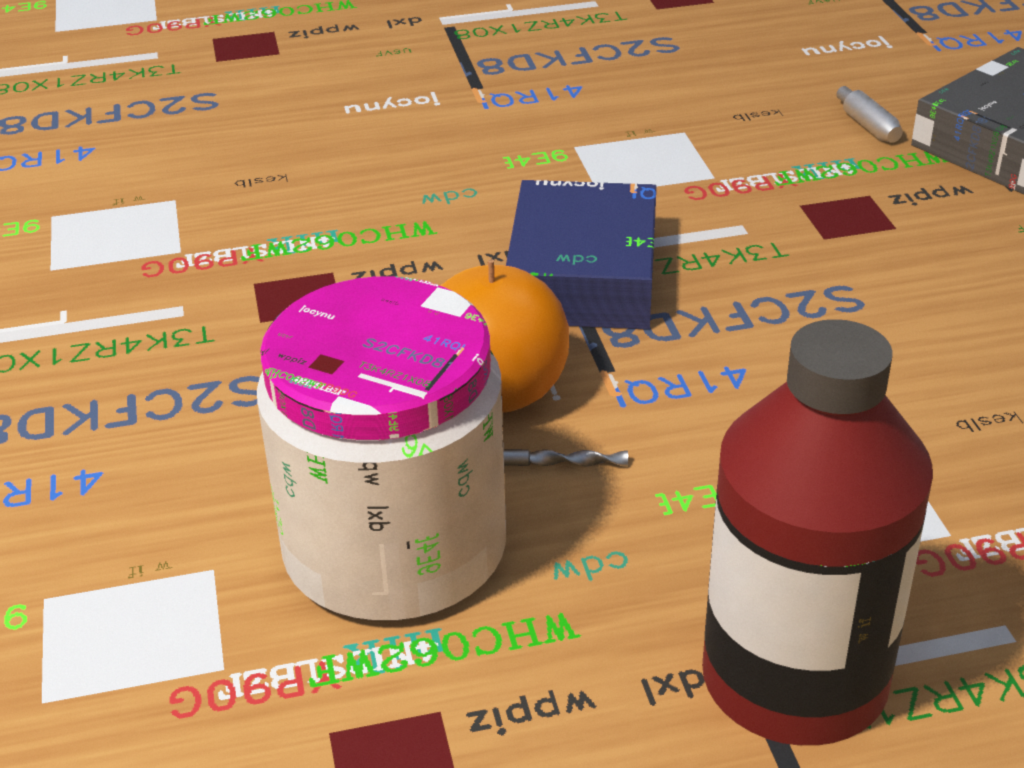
(1) Is it the case that the plug located at x=870, y=114 lies farther from the camera than the bottle located at x=815, y=543? True or false?
Solution: True.
(2) What's the depth of the jar located at x=384, y=446 in this frame in m?
Solution: 0.509
(3) Who's farther from the camera here, point x=757, y=670 or point x=128, y=78?
Solution: point x=128, y=78
(4) Tell me: point x=1020, y=486 or point x=789, y=647, which is nearer the camera?
Solution: point x=789, y=647
(5) How much farther into the scene does point x=350, y=5 lie than point x=733, y=217 in m?
Solution: 0.215
(6) Tell me how far into the scene point x=759, y=634 sits, measured from the camera. (in m)
Solution: 0.490
